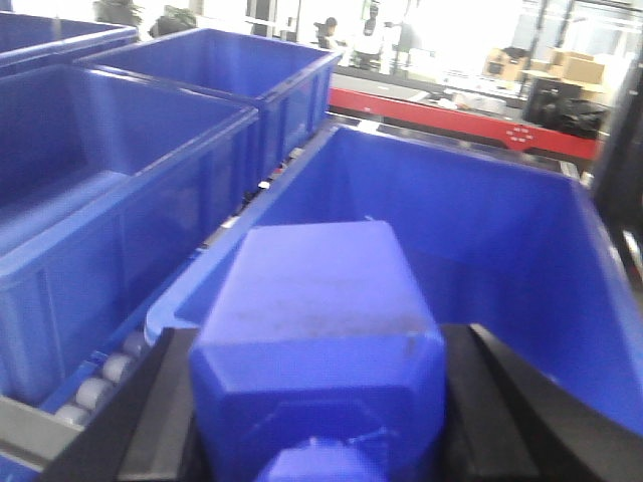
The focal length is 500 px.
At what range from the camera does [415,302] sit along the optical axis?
0.280 ft

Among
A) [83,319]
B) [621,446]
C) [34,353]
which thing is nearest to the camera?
[621,446]

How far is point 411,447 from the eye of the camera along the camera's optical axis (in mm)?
75

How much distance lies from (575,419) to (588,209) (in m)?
0.577

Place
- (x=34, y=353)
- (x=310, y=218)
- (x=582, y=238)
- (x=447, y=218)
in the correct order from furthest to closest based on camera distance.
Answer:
(x=447, y=218) > (x=310, y=218) > (x=582, y=238) > (x=34, y=353)

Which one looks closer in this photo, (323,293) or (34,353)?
(323,293)

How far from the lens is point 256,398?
0.229 feet

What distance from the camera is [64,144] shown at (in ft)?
2.713

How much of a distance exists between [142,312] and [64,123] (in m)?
0.421

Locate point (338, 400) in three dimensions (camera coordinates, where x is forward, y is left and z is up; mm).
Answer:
(70, -2, -25)

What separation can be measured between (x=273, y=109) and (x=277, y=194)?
0.331m

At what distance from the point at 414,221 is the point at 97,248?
1.449ft

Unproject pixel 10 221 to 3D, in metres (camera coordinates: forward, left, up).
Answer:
(0.700, 0.436, 0.002)

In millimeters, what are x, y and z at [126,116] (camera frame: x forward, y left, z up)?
(810, 318, 173)

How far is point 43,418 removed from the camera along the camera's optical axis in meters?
0.432

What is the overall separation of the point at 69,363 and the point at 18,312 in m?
0.107

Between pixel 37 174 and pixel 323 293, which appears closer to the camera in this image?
pixel 323 293

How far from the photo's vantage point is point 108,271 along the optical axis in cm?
48.9

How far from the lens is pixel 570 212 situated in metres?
0.613

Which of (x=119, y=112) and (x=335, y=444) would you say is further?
(x=119, y=112)

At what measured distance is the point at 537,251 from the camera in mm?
695

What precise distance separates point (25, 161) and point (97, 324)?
39.5 centimetres

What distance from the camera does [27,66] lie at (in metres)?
0.763
